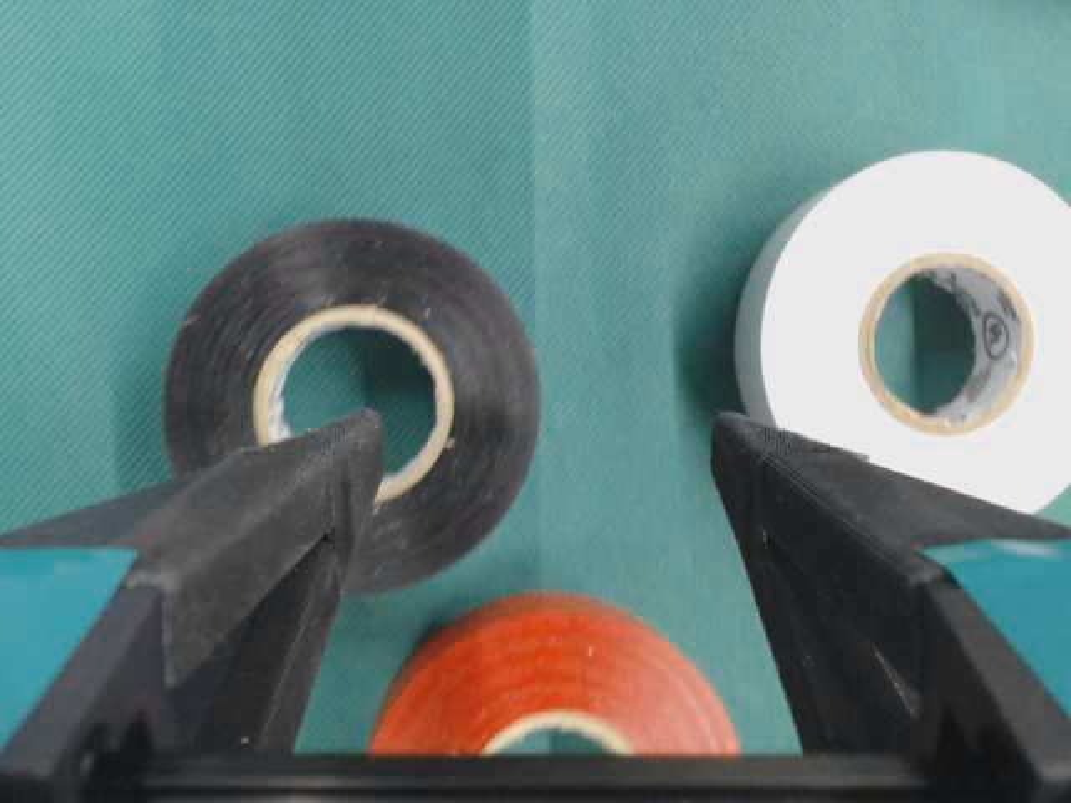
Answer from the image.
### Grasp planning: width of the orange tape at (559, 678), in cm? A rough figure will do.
Approx. 3 cm

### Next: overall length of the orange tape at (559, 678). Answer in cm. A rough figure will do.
Approx. 6 cm

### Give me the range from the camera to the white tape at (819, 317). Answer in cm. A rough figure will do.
Approx. 21 cm

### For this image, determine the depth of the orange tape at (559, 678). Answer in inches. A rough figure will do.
Approx. 8 in

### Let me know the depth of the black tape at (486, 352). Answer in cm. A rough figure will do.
Approx. 20 cm

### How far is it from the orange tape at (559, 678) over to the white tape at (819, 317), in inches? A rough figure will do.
Approx. 3 in

